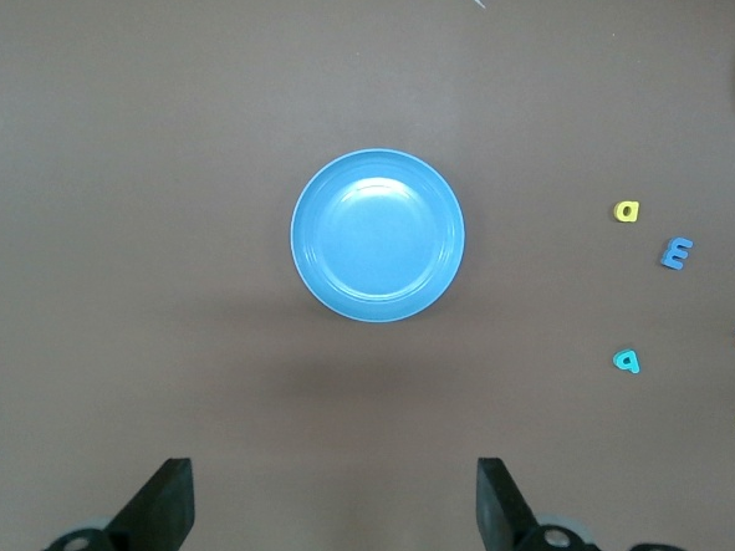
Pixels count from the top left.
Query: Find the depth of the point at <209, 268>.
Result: 579 mm
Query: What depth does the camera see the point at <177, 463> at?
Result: 143 mm
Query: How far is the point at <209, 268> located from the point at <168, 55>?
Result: 243 mm
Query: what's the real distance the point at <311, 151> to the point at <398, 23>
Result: 170 mm
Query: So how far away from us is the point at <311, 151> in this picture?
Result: 559 mm
